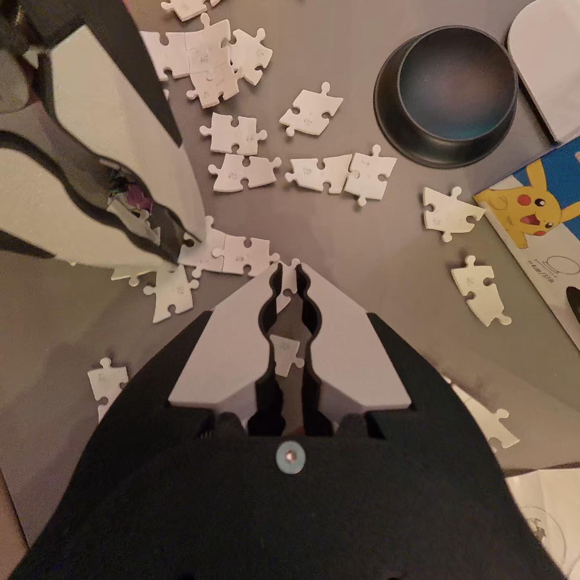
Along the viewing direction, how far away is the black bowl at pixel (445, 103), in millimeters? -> 147
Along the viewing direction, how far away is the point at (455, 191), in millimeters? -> 155
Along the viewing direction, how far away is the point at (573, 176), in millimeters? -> 106
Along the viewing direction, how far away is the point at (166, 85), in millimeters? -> 162
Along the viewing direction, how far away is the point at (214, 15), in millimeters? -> 163
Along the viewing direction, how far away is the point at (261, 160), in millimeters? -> 157
